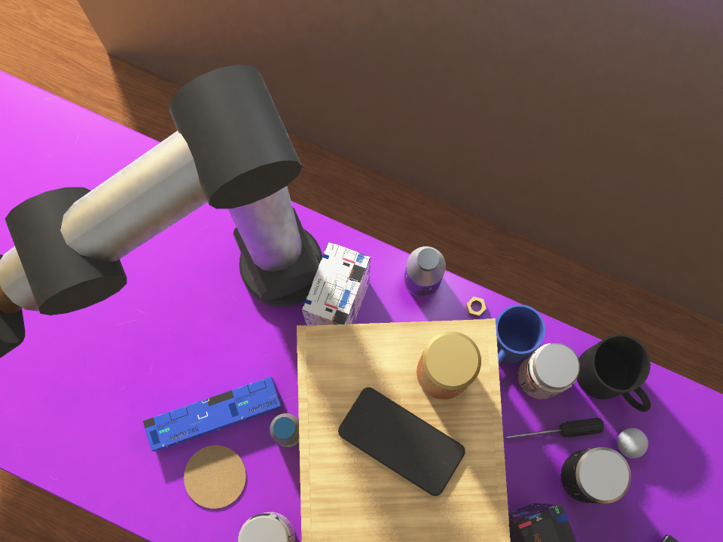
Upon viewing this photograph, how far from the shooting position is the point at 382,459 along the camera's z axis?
1.194 meters

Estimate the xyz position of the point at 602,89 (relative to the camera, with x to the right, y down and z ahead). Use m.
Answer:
(0.361, -0.272, 1.488)

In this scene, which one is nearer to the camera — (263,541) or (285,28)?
(263,541)

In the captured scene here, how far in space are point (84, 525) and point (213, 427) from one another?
3.007ft

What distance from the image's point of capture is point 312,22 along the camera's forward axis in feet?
5.658

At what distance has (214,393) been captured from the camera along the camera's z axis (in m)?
1.457

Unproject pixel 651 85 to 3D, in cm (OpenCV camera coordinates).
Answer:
(41.3, -26.4, 141.4)

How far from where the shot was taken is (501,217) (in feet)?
7.416

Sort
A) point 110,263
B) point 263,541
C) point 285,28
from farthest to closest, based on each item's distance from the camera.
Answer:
1. point 285,28
2. point 263,541
3. point 110,263

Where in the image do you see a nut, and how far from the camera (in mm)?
(480, 302), 1476 mm

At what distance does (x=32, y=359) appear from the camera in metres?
1.467

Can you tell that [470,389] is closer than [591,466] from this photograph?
Yes

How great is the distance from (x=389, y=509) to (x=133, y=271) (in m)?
0.563

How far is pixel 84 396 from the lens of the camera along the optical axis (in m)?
1.455

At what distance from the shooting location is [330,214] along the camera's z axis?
2.321 m

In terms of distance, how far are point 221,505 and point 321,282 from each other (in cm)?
36.5

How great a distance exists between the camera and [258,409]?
1415 millimetres

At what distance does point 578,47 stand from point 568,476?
601 mm
